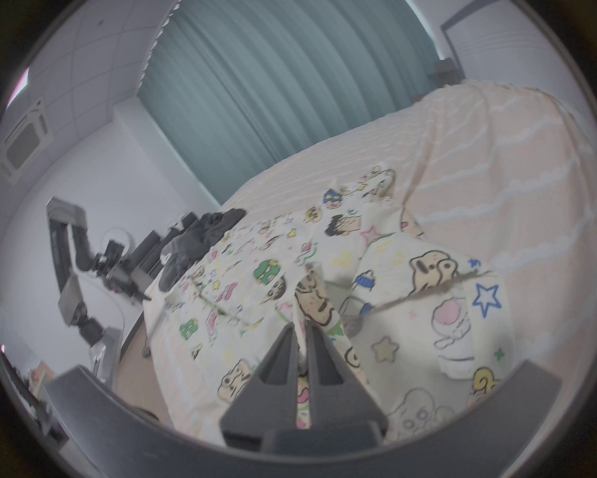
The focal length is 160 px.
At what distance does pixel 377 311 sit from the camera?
0.424 ft

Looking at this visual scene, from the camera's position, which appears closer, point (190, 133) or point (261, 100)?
point (261, 100)

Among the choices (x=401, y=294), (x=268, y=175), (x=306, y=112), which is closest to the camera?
(x=401, y=294)

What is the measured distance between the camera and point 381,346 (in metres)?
0.11

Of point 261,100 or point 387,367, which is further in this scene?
point 261,100

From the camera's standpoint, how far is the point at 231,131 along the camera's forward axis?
5.174 feet

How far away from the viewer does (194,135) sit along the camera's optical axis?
1751mm

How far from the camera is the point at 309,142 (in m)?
1.44

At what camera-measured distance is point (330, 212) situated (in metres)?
0.26

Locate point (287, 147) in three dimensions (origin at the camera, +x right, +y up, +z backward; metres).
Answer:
(-0.107, 0.958, -1.560)

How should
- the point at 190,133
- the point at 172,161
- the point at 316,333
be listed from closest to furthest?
the point at 316,333
the point at 190,133
the point at 172,161

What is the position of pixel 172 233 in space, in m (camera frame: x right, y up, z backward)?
(-1.864, 0.075, -2.024)

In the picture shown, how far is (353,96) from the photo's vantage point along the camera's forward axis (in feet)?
3.29

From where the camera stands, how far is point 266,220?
0.42m

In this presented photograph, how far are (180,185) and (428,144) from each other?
2.95m

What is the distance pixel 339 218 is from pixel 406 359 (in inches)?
7.60

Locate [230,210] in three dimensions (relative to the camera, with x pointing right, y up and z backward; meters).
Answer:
(-0.277, 0.114, -0.630)

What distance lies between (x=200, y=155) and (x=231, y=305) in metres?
2.55

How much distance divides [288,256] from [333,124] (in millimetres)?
1468

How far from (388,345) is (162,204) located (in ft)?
9.59

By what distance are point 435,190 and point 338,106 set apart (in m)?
1.40

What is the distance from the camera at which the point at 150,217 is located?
187.5 centimetres

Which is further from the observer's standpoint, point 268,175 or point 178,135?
point 178,135
